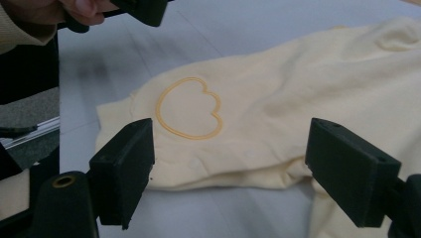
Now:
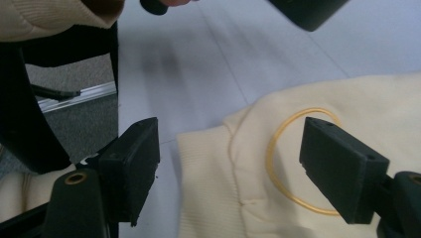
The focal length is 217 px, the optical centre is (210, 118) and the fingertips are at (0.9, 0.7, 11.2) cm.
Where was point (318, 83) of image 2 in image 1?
[191, 63]
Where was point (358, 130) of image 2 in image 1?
[217, 87]
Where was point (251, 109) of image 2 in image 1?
[145, 84]
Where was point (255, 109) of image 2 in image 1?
[147, 84]
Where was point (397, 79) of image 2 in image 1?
[245, 56]
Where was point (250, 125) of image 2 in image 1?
[144, 93]
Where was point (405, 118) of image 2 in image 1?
[247, 77]
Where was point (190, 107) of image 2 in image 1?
[114, 96]
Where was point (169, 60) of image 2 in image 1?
[99, 68]
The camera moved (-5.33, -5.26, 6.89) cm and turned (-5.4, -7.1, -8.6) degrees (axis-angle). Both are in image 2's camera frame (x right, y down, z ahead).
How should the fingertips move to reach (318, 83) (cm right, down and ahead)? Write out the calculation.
Match in image 1: (191, 63)
Lens distortion: small
With the camera's turn undone = (191, 63) rotated by (5.4, 7.1, 8.6) degrees = (228, 40)
Parallax in x = 228 - 318 = -90 px
Pixels from centre = 228 - 210 = 18 px
Depth = (focal length * move right - pixels from centre * move ahead) / parallax = (217 * (-5.33) - 18 * 6.89) / (-90) = (-1156.61 - 124.02) / (-90) = -1280.63 / (-90) = 14.2 cm
Right of the camera = (x - centre x) * depth / focal length = (318 - 210) * 14.2 / 217 = 7.1 cm
Down from the camera = (y - centre y) * depth / focal length = (83 - 118) * 14.2 / 217 = -2.3 cm
From the fingertips = (right, down, depth) - fingertips = (7.1, -2.3, 14.2) - (0.9, 0.7, 11.2) = (6.2, -3.0, 3.0) cm
Between the fingers? no
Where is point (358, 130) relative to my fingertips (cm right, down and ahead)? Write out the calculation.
Match in image 1: (217, 87)
Lens distortion: small
With the camera's turn undone = (217, 87) rotated by (5.4, 7.1, 8.6) degrees = (251, 69)
Parallax in x = 251 - 358 = -107 px
Pixels from centre = 251 - 210 = 41 px
Depth = (focal length * move right - pixels from centre * move ahead) / parallax = (217 * (-5.33) - 41 * 6.89) / (-107) = (-1156.61 - 282.49) / (-107) = -1439.1 / (-107) = 13.4 cm
Right of the camera ≈ 9.3 cm
Down from the camera ≈ 0.7 cm
From the fingertips = (right, down, depth) - fingertips = (9.3, 0.7, 13.4) - (0.9, 0.7, 11.2) = (8.4, 0.0, 2.2) cm
Between the fingers? no
